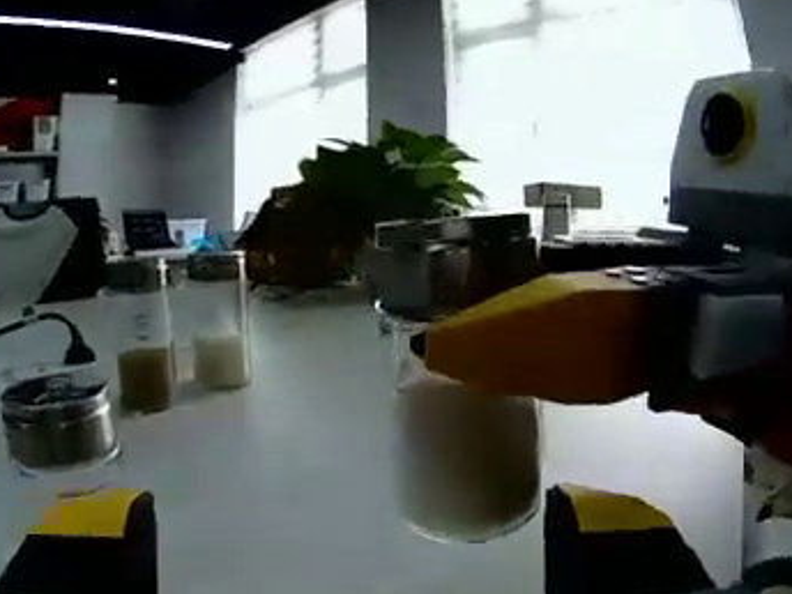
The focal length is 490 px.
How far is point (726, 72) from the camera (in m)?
1.537
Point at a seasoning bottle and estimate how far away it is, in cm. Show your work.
Pixel: (212, 295)
Edge pixels: (190, 322), (248, 320)
Apparent size = sqrt((248 - 190)^2 + (322 - 320)^2) = 58 px
Physical size: about 5.2 cm
Distance = focal length * physical size / apparent size = 490 * 5.2 / 58 = 43.9 cm
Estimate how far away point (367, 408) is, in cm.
37.7
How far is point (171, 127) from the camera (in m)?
5.138
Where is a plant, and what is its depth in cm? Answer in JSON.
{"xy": [305, 240], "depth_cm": 111.2}
